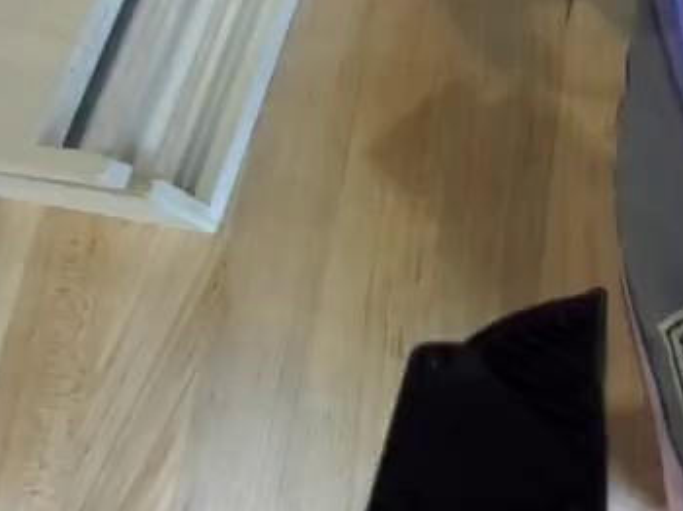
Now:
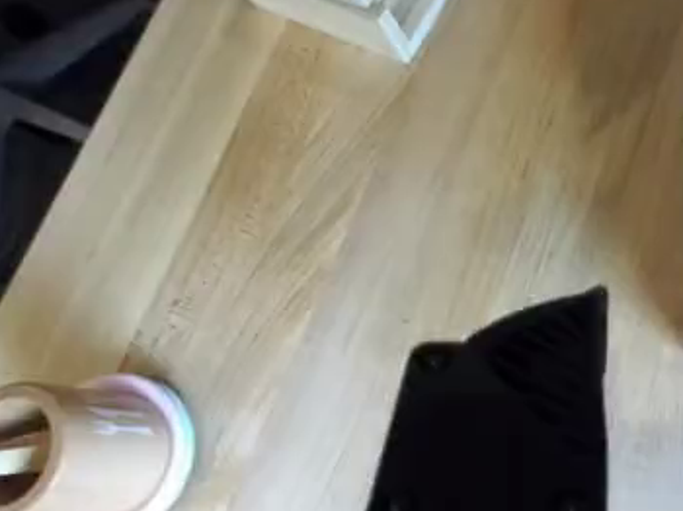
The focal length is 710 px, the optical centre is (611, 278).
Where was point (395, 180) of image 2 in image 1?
[229, 395]
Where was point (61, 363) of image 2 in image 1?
out of view
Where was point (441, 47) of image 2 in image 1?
[257, 201]
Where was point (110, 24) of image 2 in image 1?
out of view
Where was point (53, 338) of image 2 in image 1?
out of view
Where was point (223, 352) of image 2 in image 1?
out of view
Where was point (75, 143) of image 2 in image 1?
out of view
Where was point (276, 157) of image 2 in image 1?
[60, 398]
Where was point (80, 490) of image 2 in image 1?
out of view
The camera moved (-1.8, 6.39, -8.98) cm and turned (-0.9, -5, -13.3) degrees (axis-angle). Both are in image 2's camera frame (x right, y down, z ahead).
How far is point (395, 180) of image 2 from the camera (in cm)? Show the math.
Match in image 1: (229, 395)
Lens distortion: small
With the camera's turn undone = (229, 395) rotated by (0.9, 5, 13.3) degrees = (291, 299)
Shift in y = 299 - 180 = 119 px
Pixels from centre = 299 - 278 = 21 px
Depth = (focal length * move down - pixels from centre * move ahead) / shift = (710 * 6.39 - 21 * (-8.98)) / 119 = (4536.9 - (-188.58)) / 119 = 4725.48 / 119 = 39.7 cm
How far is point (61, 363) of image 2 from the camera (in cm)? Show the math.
Match in image 1: out of view, so can't triangulate
Depth ~ 38.8 cm
